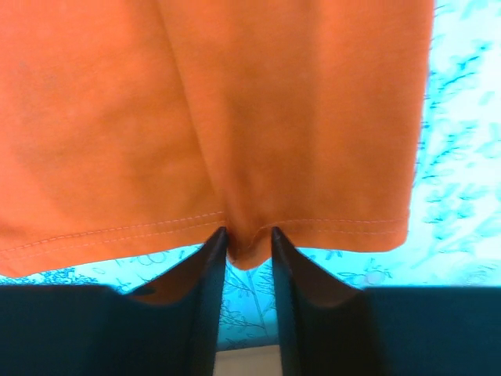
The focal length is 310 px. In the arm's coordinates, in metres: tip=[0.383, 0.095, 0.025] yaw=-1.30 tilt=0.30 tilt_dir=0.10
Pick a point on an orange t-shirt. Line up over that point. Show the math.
Orange t-shirt: pixel (164, 121)
Going straight down, the gripper lands at: (247, 229)
Error right in the picture ≈ -0.033 m
Error up in the picture ≈ 0.053 m
Picture right, in the arm's axes = (cos(yaw), sin(yaw)) = (cos(-1.30), sin(-1.30)) = (0.267, -0.964)
Picture up, in the arm's axes = (-sin(yaw), cos(yaw)) = (0.964, 0.267)
Move = error right × picture right + error up × picture up = -0.033 × (0.267, -0.964) + 0.053 × (0.964, 0.267) = (0.042, 0.046) m
New position = tip + move = (0.383, 0.095) + (0.042, 0.046) = (0.425, 0.141) m
Distance to move = √(0.042² + 0.046²) = 0.062 m
Lined up before moving (within 0.02 m)? 0.062 ≥ 0.02, so no
